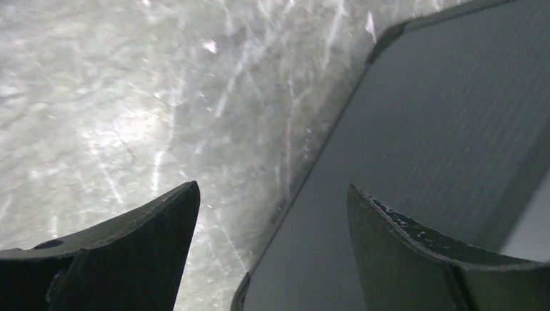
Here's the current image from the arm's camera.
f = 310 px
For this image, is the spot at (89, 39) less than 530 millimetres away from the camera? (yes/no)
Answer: yes
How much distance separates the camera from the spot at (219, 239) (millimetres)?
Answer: 351 millimetres
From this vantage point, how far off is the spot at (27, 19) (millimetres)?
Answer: 270 millimetres
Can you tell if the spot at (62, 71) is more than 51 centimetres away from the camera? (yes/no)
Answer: no
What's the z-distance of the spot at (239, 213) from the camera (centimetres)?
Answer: 35.1 centimetres
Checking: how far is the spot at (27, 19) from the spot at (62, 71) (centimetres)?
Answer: 4.7 centimetres
